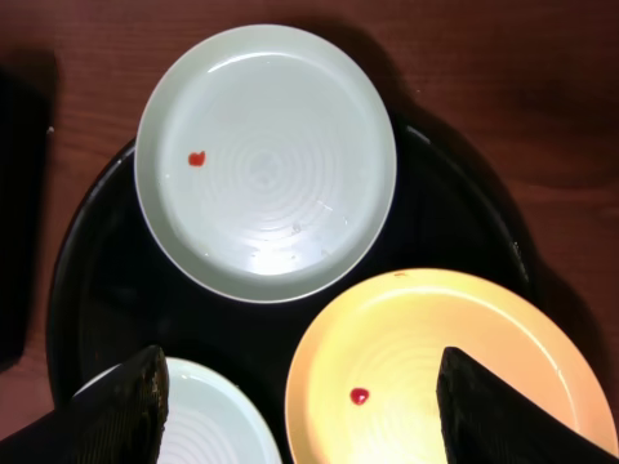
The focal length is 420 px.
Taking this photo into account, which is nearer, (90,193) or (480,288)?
(480,288)

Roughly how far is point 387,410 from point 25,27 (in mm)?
454

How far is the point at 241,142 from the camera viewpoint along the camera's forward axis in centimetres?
30.1

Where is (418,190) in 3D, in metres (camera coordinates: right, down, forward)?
(0.073, -0.028, 0.285)

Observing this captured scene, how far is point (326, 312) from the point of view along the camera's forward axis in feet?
0.90

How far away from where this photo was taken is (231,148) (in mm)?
303

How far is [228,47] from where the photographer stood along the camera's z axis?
0.28 meters

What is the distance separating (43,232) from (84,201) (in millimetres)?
73

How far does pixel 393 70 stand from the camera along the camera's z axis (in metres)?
0.30

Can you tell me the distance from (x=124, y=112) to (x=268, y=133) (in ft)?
0.47

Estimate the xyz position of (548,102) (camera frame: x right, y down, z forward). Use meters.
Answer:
(0.156, -0.085, 0.275)

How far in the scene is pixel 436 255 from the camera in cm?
28.2

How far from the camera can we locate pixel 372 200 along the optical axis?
27.7 centimetres

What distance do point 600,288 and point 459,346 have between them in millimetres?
93

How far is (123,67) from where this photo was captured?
0.35 metres

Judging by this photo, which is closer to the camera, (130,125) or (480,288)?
(480,288)

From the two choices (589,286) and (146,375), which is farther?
(589,286)

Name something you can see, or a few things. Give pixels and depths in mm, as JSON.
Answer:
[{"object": "yellow plate", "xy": [392, 348], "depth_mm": 280}]
